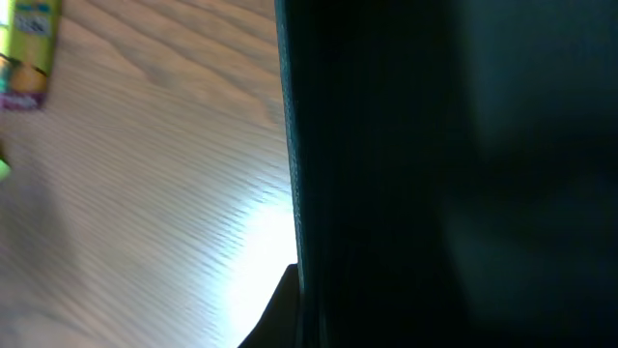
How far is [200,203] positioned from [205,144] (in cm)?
3.3

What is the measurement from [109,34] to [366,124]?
165 mm

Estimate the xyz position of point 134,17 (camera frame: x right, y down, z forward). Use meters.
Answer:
(-0.100, -0.090, 0.180)

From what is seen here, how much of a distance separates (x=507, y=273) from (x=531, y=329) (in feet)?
0.087

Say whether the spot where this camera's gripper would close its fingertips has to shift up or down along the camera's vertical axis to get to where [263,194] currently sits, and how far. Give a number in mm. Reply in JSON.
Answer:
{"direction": "up", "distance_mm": 23}

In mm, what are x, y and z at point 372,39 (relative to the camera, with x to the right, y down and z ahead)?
(29, -58, 135)

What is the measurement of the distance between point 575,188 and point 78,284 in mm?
289

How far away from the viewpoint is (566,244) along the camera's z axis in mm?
124

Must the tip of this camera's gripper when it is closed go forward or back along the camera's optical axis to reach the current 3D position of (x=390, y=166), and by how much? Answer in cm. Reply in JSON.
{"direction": "forward", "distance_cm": 4.5}

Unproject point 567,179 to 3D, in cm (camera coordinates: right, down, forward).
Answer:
(10.2, 0.3, 12.1)

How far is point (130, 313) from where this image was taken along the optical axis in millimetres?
202

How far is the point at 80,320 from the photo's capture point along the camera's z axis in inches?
8.64

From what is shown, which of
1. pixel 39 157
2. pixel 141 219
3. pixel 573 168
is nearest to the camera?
pixel 573 168

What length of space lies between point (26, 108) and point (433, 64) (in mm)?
247

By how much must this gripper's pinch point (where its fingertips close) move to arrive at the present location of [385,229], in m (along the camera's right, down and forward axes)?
(0.037, -0.009, 0.049)

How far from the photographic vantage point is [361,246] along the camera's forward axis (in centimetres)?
14.7

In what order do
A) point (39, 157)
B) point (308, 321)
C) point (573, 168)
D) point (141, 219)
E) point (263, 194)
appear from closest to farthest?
point (308, 321) → point (573, 168) → point (263, 194) → point (141, 219) → point (39, 157)

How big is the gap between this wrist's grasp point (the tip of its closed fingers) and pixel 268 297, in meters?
0.082

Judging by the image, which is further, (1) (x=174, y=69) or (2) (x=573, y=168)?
(1) (x=174, y=69)

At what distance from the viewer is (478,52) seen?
124 mm

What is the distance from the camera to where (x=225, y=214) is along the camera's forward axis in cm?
17.2

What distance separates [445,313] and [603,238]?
6.8 cm

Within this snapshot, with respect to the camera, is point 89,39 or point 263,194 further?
point 89,39

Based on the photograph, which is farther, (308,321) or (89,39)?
(89,39)

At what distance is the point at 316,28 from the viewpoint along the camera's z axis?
142 millimetres

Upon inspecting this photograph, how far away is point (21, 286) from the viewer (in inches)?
9.34

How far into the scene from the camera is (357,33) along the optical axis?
13.7 cm
